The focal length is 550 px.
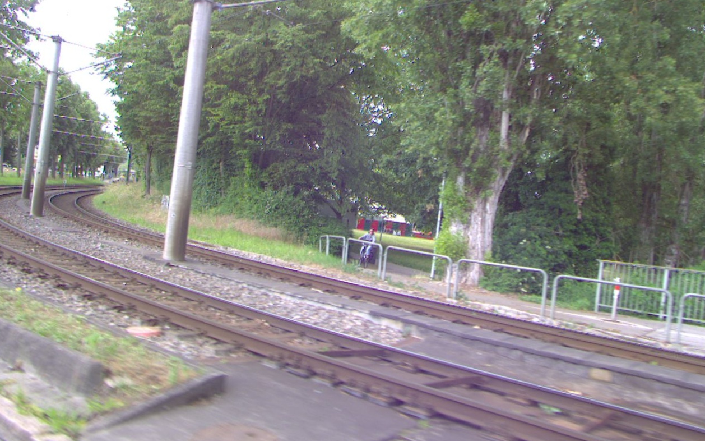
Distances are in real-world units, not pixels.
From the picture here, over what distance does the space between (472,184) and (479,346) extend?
346 inches

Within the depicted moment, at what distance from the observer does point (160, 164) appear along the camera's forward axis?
4092 cm

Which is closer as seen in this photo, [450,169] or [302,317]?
[302,317]

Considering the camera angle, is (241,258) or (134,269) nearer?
(134,269)

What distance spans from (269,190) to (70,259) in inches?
612

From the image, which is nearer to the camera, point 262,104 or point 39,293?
point 39,293

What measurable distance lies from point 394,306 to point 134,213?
25.5m

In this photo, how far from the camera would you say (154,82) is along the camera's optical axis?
29.6 metres

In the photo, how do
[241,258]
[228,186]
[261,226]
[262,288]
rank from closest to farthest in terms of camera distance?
[262,288], [241,258], [261,226], [228,186]

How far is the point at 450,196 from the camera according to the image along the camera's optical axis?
51.3ft

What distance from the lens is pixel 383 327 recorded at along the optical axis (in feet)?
25.9

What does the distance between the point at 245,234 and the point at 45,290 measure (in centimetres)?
1552

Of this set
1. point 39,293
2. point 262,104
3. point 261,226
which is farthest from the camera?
point 261,226

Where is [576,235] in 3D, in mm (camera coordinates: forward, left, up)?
(18348, -7432, -487)

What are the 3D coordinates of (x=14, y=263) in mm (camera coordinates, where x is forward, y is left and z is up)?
(8640, 5299, -652)

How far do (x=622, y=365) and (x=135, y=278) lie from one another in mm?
7646

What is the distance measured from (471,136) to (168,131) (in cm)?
2624

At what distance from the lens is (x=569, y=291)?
53.9 ft

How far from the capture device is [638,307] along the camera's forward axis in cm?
1312

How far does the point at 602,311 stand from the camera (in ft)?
45.6

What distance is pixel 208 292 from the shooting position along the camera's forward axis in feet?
30.3

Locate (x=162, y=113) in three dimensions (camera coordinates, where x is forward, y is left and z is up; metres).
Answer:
(34.09, 11.69, 6.33)

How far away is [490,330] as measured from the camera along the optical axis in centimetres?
822
